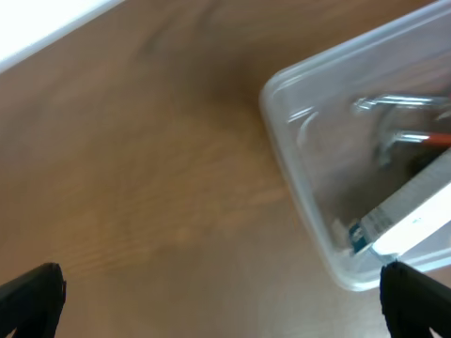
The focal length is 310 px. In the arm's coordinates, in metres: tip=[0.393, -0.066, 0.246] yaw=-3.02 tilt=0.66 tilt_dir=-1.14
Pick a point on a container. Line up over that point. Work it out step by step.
Container: at (414, 56)
Going straight down, the gripper lands at: (282, 237)
Offset right in the image ≈ 0.149 m
Offset up in the image ≈ 0.196 m
Image right, in the arm's axes = (cos(yaw), sin(yaw)) = (cos(-3.02), sin(-3.02)) = (-0.993, -0.121)
Image up, in the arm's axes = (-sin(yaw), cos(yaw)) = (0.121, -0.993)
Move = offset right × image right + offset up × image up = 0.149 × (-0.993, -0.121) + 0.196 × (0.121, -0.993) = (-0.124, -0.213) m
New position = tip + move = (0.393, -0.066) + (-0.124, -0.213) = (0.269, -0.279) m
Distance to move = √((-0.124)² + (-0.213)²) = 0.246 m
Lined up already (within 0.02 m)? 0.246 ≥ 0.02, so no
